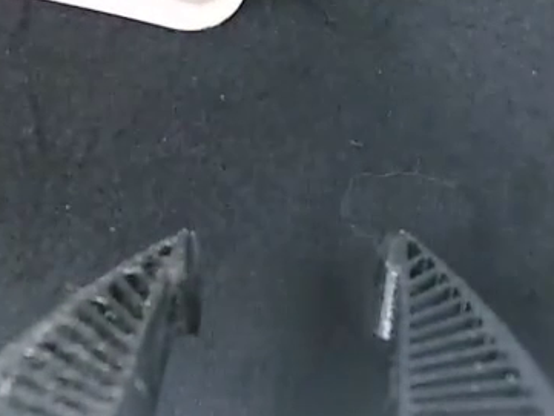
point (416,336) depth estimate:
0.11m
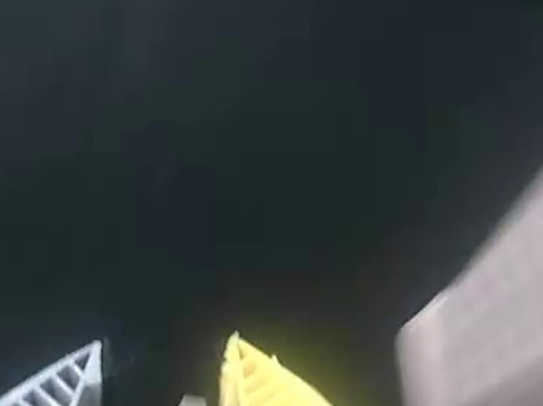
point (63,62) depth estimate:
0.35m
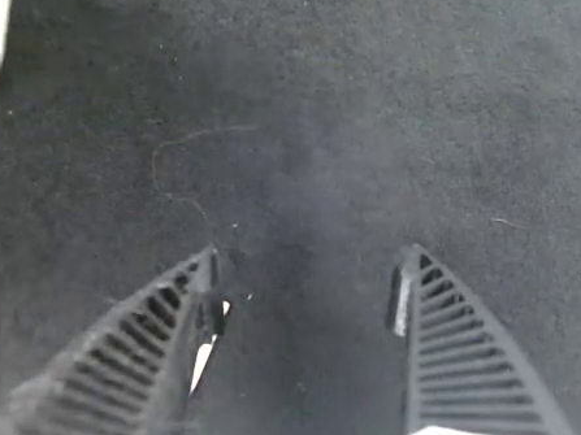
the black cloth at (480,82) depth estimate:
0.19m
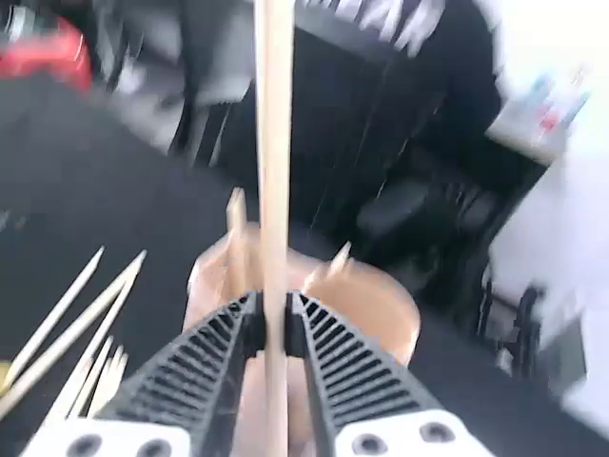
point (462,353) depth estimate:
0.49m
